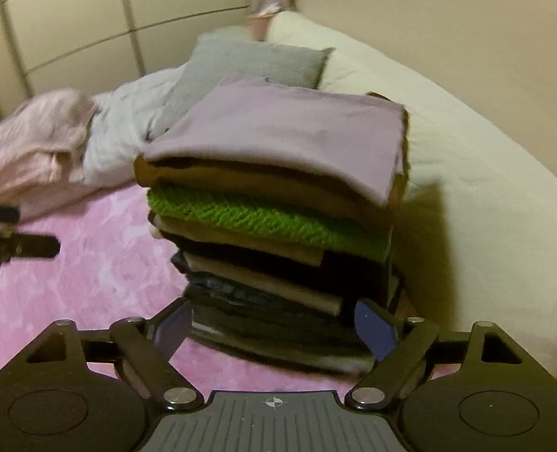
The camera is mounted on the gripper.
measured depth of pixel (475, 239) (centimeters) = 40.9
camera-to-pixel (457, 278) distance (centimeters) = 43.6
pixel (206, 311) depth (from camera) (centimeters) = 47.9
